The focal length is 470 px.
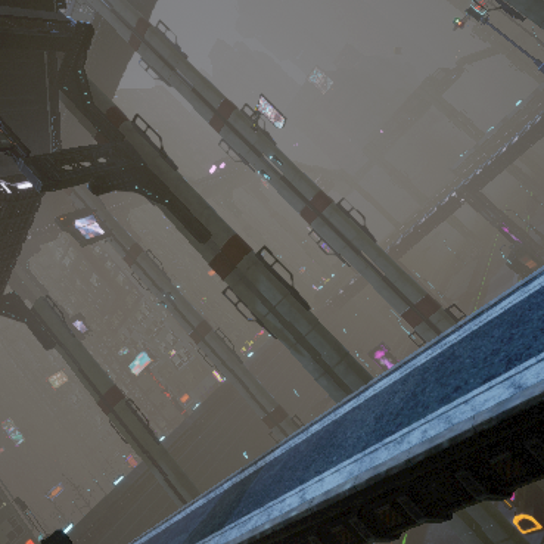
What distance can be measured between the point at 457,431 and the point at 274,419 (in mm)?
32799

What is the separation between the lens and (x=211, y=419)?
50695 millimetres

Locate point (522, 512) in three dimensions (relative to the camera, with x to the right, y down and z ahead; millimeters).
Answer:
(11493, 11134, 24516)

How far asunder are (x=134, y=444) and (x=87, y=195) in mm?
21777

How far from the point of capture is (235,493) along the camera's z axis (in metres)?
15.0

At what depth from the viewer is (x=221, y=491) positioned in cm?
1667

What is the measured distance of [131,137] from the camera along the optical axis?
22.1 m

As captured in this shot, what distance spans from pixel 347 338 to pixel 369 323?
24.7 ft

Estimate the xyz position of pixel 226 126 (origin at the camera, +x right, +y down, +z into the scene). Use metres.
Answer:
(-3.25, -10.08, 31.68)

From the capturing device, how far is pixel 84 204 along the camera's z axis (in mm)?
40630

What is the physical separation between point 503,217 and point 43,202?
178 feet

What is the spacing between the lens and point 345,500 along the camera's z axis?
32.3ft

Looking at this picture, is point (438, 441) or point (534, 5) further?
point (534, 5)

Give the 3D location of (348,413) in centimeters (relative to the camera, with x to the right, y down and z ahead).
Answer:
(188, 360, 1275)

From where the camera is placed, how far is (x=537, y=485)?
26114 millimetres

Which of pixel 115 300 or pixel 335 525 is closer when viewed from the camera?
pixel 335 525

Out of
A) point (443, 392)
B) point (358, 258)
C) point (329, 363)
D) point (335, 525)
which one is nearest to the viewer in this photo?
point (443, 392)

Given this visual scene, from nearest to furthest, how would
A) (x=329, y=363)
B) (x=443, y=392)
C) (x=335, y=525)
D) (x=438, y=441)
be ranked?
(x=438, y=441), (x=443, y=392), (x=335, y=525), (x=329, y=363)

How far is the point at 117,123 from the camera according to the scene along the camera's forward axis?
22.2m

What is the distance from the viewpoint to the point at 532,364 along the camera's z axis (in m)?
7.47

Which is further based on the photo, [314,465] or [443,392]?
[314,465]

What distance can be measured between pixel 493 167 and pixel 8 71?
52657 mm

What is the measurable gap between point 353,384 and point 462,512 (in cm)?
674
